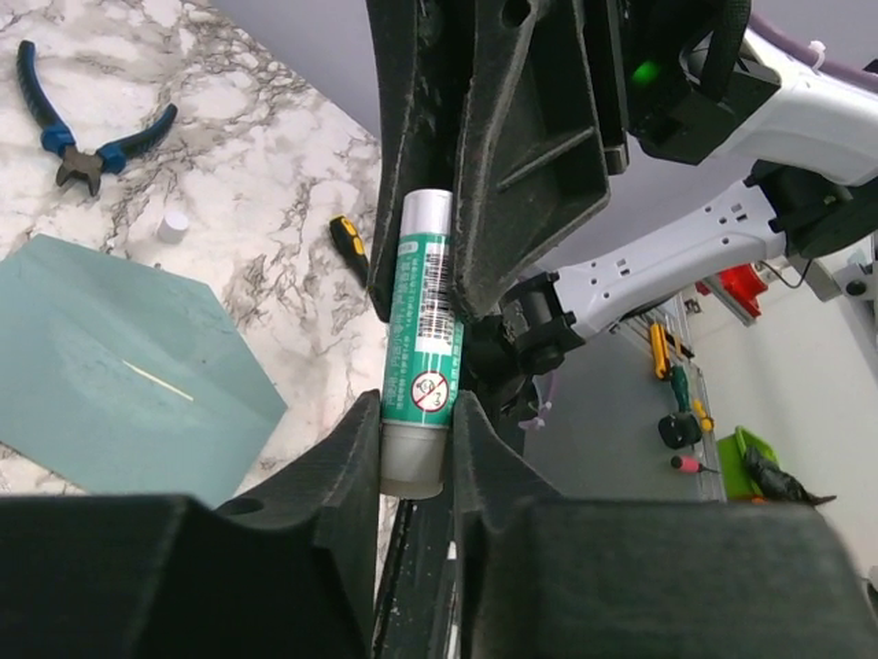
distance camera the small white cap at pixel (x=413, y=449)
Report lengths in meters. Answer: I'd estimate 0.13 m.
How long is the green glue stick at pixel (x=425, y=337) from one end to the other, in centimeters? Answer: It comes to about 8 cm.
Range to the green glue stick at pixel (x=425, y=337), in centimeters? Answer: 13 cm.
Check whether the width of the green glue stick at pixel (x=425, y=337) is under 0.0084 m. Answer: No
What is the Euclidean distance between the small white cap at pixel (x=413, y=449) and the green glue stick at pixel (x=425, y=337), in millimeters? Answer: That's roughly 28 mm.
